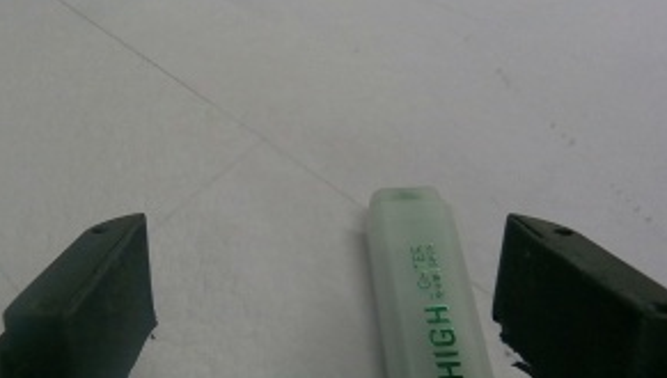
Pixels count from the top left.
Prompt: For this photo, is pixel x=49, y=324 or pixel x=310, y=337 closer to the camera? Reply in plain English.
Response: Pixel x=49, y=324 is nearer.

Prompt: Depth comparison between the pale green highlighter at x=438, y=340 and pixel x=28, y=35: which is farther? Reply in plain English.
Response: That's pixel x=28, y=35.

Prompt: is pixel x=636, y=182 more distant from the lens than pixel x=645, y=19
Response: no

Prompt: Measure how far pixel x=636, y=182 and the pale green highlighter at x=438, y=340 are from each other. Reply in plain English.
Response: Straight line: 101 mm.

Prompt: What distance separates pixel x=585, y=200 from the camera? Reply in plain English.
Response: Its depth is about 173 mm.

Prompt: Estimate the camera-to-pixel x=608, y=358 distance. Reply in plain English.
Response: 75 mm.

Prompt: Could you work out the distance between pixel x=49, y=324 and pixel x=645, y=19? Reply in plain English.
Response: 259 mm

